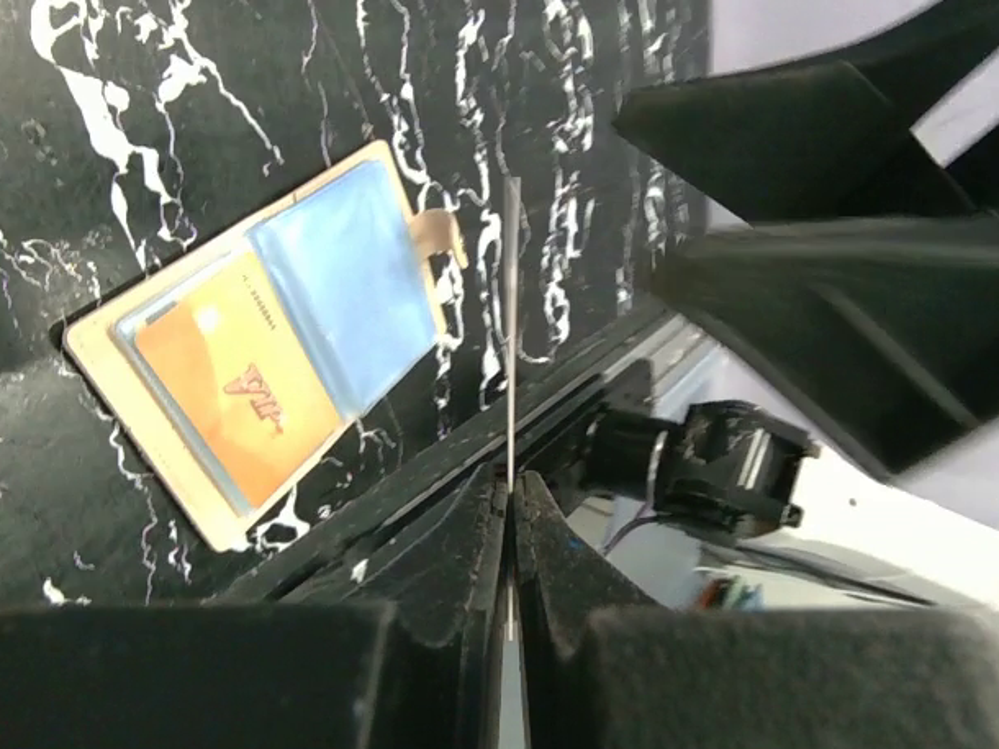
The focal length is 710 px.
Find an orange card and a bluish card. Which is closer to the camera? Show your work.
Orange card: at (223, 387), depth ≈ 26.2 cm
Bluish card: at (339, 271), depth ≈ 29.9 cm
Comparison: 26.2 < 29.9
Closer: orange card
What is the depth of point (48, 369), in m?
0.220
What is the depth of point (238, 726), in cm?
3.0
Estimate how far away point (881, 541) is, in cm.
42.6
